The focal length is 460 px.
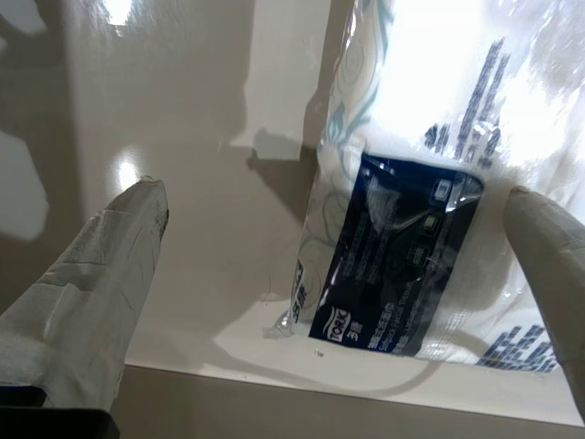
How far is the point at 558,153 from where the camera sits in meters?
0.133

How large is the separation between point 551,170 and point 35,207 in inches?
7.75

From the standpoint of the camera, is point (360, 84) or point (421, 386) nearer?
point (360, 84)

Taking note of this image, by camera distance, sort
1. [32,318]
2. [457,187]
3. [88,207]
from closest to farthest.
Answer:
[32,318], [457,187], [88,207]

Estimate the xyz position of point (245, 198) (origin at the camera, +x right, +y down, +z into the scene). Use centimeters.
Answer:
(-1.9, -0.9, 19.2)

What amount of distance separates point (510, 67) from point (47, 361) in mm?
132

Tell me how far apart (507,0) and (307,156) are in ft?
0.281

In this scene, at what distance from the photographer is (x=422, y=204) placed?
14.4cm

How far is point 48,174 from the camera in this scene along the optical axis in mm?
191

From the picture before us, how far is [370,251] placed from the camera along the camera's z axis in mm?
151

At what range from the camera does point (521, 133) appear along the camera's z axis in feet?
0.436

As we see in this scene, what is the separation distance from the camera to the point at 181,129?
0.182 m

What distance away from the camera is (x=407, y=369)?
0.218 m

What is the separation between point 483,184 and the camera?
0.140 metres

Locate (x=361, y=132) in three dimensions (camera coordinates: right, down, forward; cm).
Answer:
(2.2, -2.7, 14.3)

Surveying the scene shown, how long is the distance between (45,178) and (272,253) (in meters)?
0.100

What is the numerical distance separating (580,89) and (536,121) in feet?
0.045

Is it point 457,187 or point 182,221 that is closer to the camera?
point 457,187

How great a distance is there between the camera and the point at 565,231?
113 mm

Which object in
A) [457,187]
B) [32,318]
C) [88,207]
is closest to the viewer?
[32,318]

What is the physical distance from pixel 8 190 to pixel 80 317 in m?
0.137

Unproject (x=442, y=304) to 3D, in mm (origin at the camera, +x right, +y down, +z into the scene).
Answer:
(51, 29, 156)

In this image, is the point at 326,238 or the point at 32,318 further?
the point at 326,238
